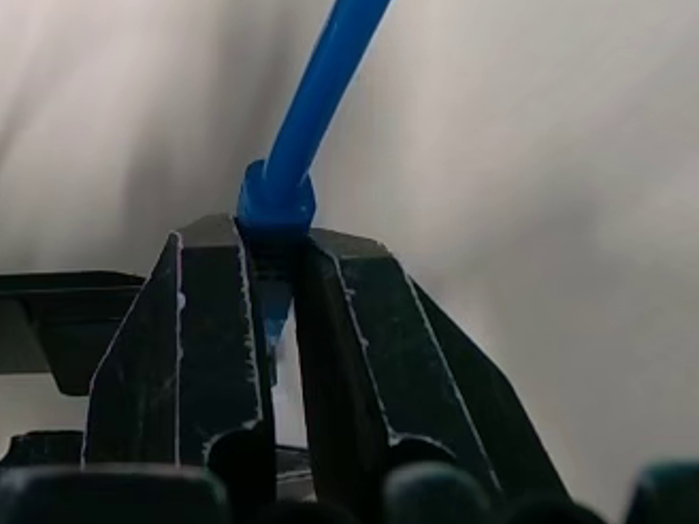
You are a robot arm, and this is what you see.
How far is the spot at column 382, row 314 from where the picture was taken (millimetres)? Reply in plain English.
The distance from the camera to the spot at column 382, row 314 is 81 mm.
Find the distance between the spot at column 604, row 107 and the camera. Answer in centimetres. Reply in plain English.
The distance from the camera to the spot at column 604, row 107 is 14.5 cm.
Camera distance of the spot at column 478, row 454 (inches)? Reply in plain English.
Seen from the camera, the spot at column 478, row 454 lies at a depth of 2.7 in.
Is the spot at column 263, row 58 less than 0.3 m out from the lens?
yep
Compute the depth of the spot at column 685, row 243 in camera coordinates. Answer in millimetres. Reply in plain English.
The camera sees the spot at column 685, row 243 at a depth of 133 mm.
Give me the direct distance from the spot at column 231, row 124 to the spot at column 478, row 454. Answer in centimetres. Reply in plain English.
Taking depth into account, the spot at column 231, row 124 and the spot at column 478, row 454 are 13.3 cm apart.
